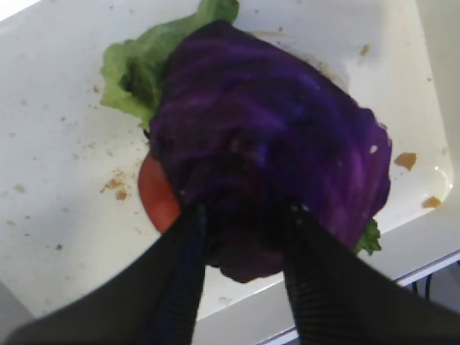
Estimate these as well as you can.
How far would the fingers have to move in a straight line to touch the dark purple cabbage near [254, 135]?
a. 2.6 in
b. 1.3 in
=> b. 1.3 in
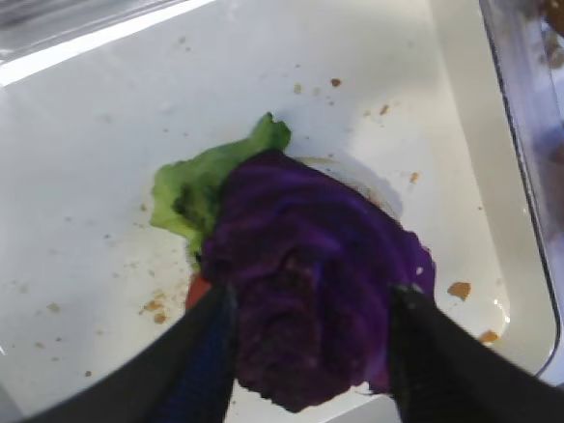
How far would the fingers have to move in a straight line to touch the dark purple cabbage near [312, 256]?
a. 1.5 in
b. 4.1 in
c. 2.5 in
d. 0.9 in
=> a. 1.5 in
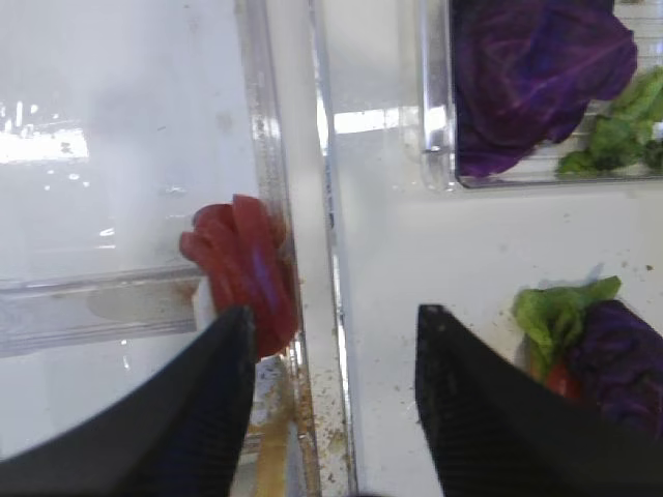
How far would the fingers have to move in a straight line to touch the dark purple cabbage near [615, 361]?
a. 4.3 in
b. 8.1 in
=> b. 8.1 in
